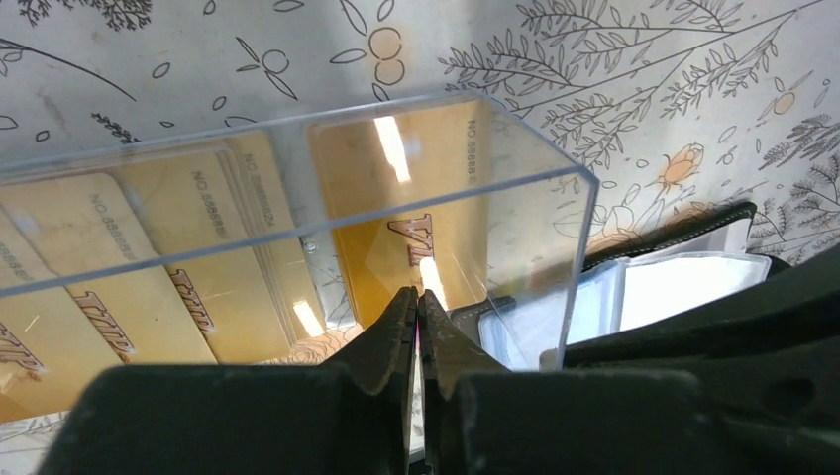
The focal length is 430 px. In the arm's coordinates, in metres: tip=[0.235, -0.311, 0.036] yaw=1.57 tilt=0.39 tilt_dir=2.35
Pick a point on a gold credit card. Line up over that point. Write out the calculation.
Gold credit card: pixel (77, 223)
Where the gripper would land: (405, 269)
Offset right in the picture: about -0.094 m
Offset up in the picture: about 0.037 m
Picture right, in the arm's axes = (cos(yaw), sin(yaw)) = (cos(1.57), sin(1.57)) = (0.001, 1.000)
Picture up, in the arm's axes = (-sin(yaw), cos(yaw)) = (-1.000, 0.001)
Move = offset right * picture right + offset up * picture up = -0.094 * (0.001, 1.000) + 0.037 * (-1.000, 0.001) = (-0.037, -0.094) m
New position = tip + move = (0.235, -0.311) + (-0.037, -0.094) = (0.198, -0.405) m
Distance to move = sqrt((-0.037)^2 + (-0.094)^2) = 0.101 m
Lined up to begin with (within 0.02 m)? 0.101 >= 0.02, so no
